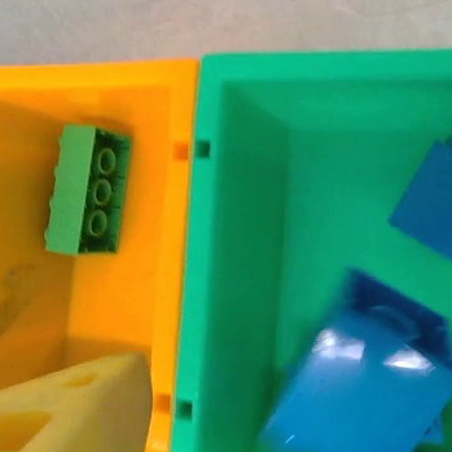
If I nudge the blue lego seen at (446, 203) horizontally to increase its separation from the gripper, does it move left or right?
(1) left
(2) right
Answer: (2) right
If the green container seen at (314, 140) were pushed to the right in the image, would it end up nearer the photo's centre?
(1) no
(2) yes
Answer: (1) no
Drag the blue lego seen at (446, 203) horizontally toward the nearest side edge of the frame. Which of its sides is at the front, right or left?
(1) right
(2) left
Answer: (1) right
